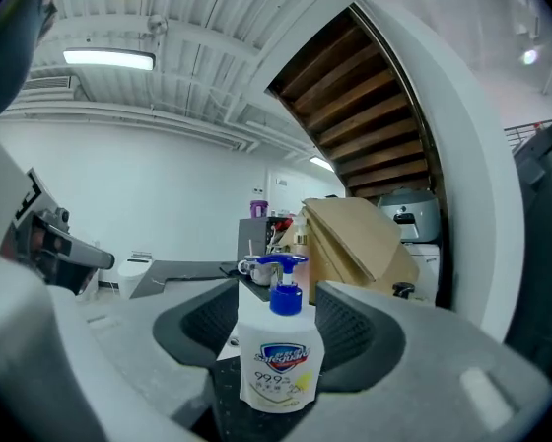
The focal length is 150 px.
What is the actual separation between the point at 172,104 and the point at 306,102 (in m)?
2.00

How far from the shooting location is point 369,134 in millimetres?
1406

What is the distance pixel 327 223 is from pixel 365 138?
175.5 centimetres

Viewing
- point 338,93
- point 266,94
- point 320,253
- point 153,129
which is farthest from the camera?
point 153,129

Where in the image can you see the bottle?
(279,373)

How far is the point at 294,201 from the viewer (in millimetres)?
3171

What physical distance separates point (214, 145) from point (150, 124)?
113.0cm

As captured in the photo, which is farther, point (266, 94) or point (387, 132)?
point (266, 94)

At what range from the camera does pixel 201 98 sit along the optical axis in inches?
63.53

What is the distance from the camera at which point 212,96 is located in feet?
5.16

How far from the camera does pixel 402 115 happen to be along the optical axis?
1.04 m

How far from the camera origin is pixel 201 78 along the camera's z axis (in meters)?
1.27

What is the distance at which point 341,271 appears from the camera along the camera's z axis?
33.7cm

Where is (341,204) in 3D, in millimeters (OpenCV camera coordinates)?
(220, -53, 471)

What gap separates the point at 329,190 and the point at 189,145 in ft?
11.05

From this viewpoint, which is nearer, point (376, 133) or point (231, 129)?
point (376, 133)

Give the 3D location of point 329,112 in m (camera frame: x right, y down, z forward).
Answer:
(0.608, -1.209, 1.376)

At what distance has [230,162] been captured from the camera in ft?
8.14
